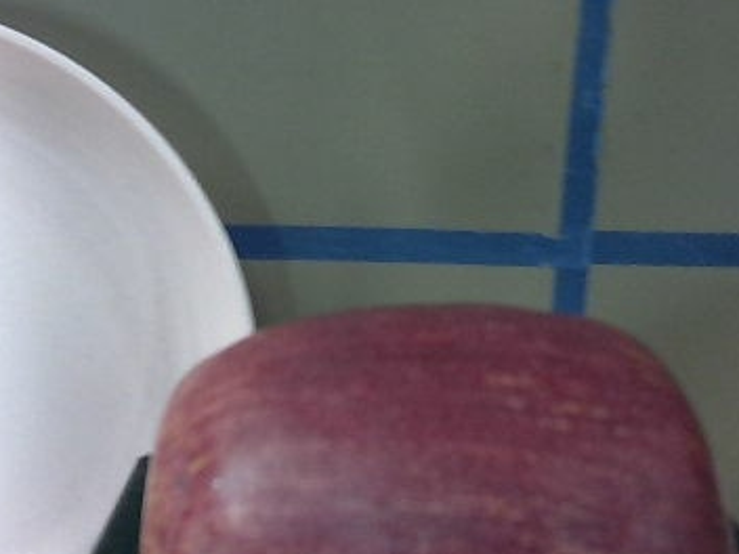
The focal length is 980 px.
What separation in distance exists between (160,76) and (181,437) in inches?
6.69

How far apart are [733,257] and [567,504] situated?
204mm

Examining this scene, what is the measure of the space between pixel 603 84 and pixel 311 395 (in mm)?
193

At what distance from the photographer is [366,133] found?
0.28 meters

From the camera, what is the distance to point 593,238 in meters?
0.28

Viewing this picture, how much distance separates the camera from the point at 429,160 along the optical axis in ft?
0.91

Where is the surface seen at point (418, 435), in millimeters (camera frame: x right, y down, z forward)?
(5, 18, 109)

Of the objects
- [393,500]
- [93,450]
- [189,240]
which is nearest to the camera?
[393,500]

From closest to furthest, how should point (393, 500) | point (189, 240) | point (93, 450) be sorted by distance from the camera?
point (393, 500) < point (189, 240) < point (93, 450)

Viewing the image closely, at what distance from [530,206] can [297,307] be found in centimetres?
7.3

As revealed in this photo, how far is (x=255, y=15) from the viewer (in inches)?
10.54

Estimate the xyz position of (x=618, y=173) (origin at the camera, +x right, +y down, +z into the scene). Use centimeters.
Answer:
(7.1, -3.0, 28.3)

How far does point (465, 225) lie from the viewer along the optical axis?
28.1 centimetres

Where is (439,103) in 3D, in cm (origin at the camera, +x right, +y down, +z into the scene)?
(2.0, -4.9, 27.6)

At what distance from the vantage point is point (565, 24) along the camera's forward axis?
0.28 meters

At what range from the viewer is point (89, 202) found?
26.2 cm

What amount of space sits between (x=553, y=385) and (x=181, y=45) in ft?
0.60

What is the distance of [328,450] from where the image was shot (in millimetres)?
108

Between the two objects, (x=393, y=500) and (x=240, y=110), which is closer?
(x=393, y=500)

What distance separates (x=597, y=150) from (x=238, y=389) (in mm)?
189

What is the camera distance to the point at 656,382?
0.12 meters

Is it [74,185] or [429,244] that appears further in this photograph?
[429,244]

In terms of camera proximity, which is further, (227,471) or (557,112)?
(557,112)
